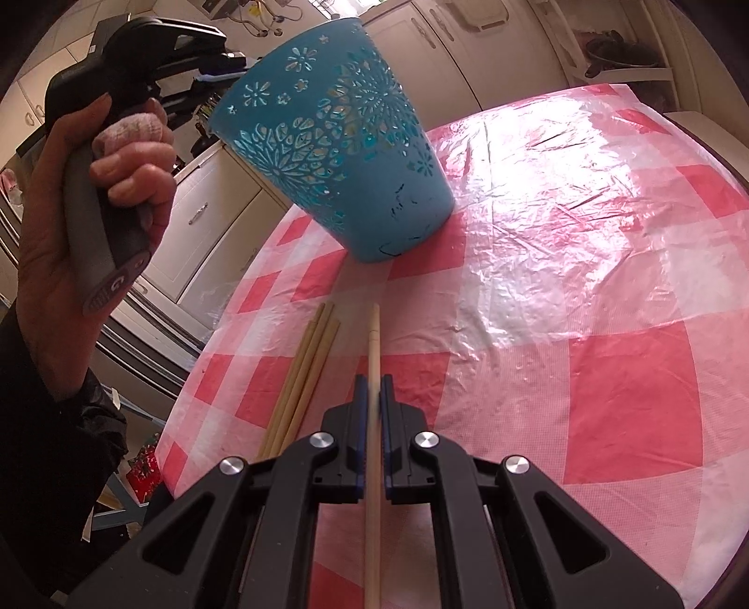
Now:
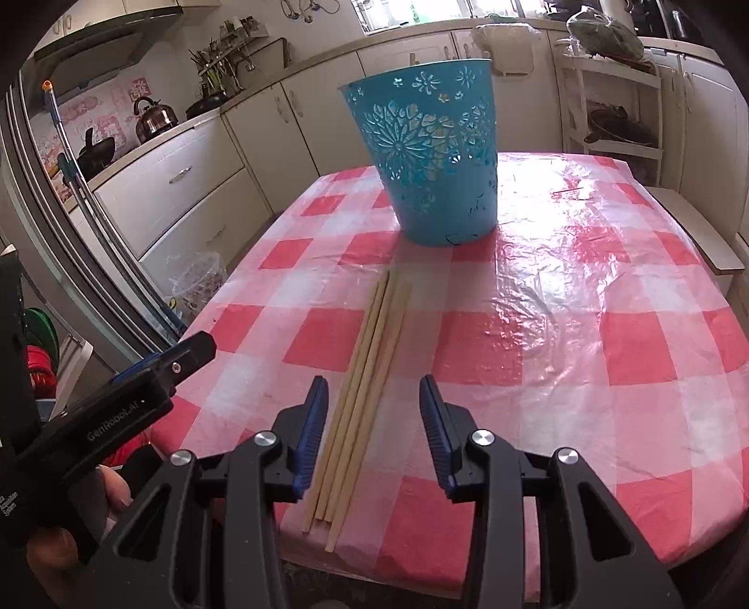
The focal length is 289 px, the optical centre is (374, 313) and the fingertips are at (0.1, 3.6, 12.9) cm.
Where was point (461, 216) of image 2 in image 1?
[385, 221]
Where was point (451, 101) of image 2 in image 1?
[295, 97]
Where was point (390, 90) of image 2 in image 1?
[231, 120]
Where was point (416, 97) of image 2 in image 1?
[256, 115]
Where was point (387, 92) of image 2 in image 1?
[232, 124]
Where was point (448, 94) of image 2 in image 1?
[287, 92]
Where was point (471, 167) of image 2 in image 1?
[365, 161]
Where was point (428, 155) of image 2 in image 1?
[305, 169]
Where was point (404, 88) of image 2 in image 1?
[240, 112]
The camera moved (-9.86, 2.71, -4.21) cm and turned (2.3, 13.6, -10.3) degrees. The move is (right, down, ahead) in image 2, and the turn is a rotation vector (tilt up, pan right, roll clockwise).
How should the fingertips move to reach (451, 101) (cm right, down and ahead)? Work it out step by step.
Same point in image 1: (295, 97)
Lens distortion: too large to triangulate
Depth: about 15.0 cm
Right of the camera: about 5.2 cm
Down from the camera: about -14.3 cm
From the fingertips = (right, down, depth) - fingertips = (5.2, -14.3, 15.0) - (0.1, 3.6, 12.9) = (5.1, -17.9, 2.1) cm
If I closed now, would that point be between the fingertips? no
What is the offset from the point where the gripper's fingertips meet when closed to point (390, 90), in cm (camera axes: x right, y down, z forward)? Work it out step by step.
Same point in image 1: (231, 120)
Lens distortion: too large to triangulate
Depth: about 14.9 cm
Right of the camera: about 1.0 cm
Down from the camera: about -14.9 cm
From the fingertips = (right, down, depth) - fingertips = (1.0, -14.9, 14.9) - (0.1, 3.6, 12.9) = (0.9, -18.5, 2.0) cm
If I closed now, would that point be between the fingertips? no
